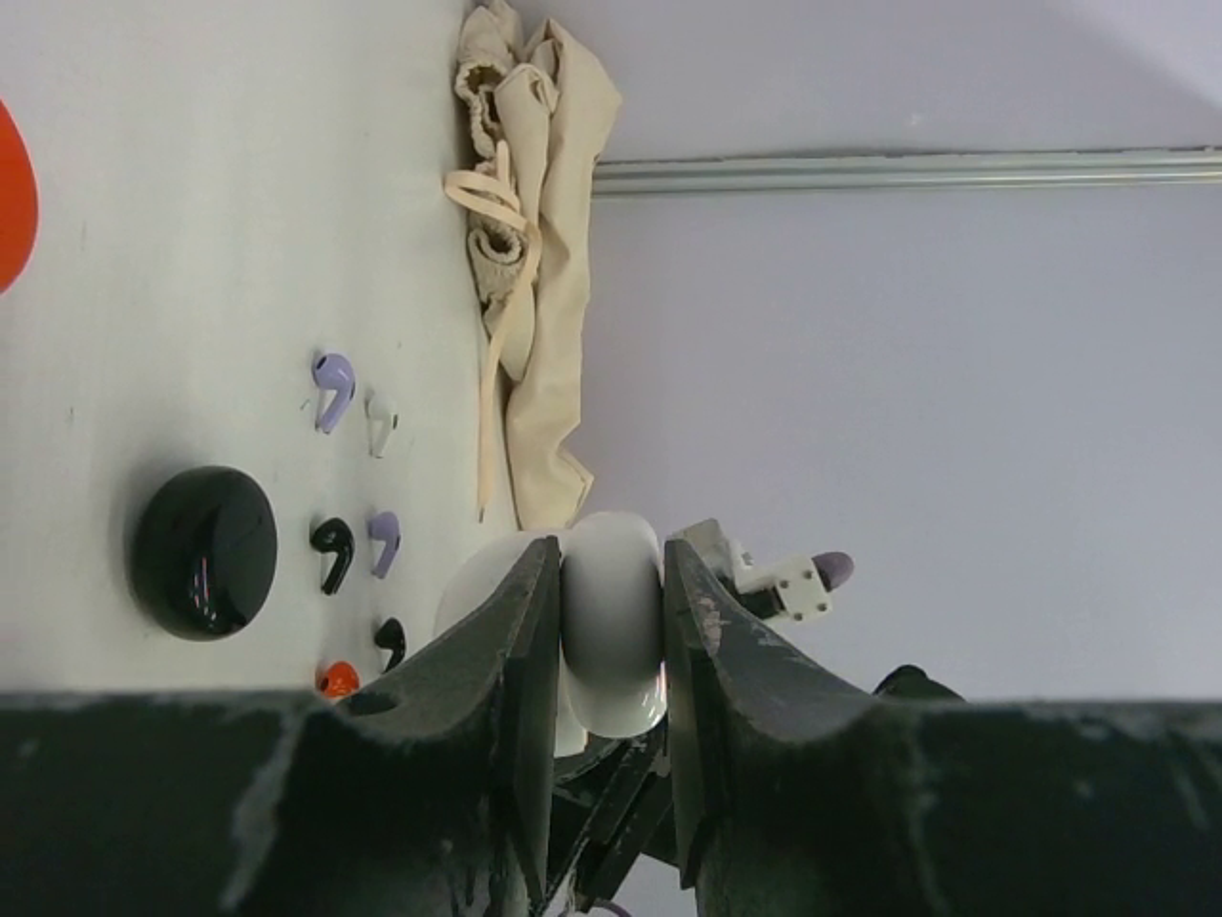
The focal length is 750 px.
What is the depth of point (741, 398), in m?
0.858
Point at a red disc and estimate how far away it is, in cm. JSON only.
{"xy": [20, 191], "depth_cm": 13.8}
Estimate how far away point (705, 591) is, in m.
0.113
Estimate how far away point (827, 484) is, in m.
0.840
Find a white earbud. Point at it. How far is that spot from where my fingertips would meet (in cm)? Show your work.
Where the fingertips would meet: at (611, 553), depth: about 14.9 cm
White earbud: at (379, 409), depth: about 36.7 cm
Ahead = object depth - fingertip depth = 36.7 - 14.9 = 21.8 cm
Right of the fingertips: about -11.8 cm
Down from the fingertips: about -4.2 cm
Total distance = sqrt(ahead^2 + right^2 + down^2) = sqrt(21.8^2 + (-11.8)^2 + (-4.2)^2) = 25.1 cm
